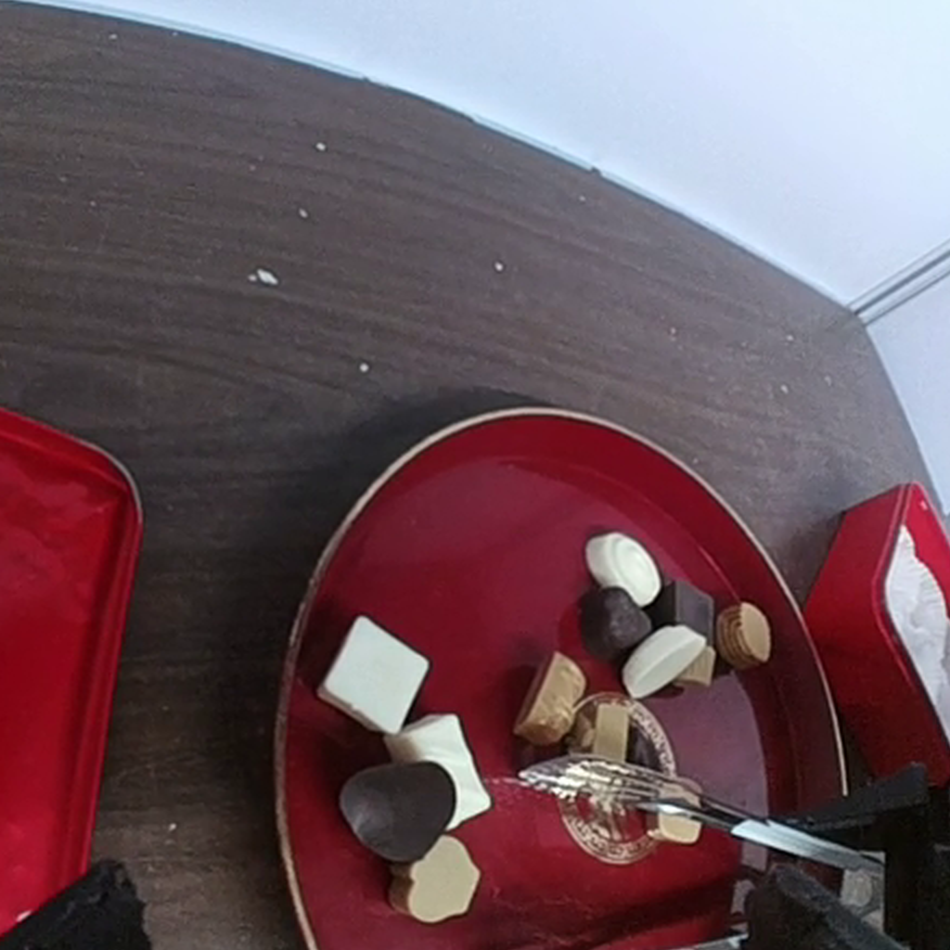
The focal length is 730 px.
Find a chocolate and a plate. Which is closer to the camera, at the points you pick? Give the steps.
Chocolate: pixel (400, 807), depth ≈ 19.9 cm
Plate: pixel (460, 549), depth ≈ 27.5 cm
Depths: 19.9 < 27.5
Closer: chocolate
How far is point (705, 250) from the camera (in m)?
0.536
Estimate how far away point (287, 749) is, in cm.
20.9
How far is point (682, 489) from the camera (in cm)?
34.2
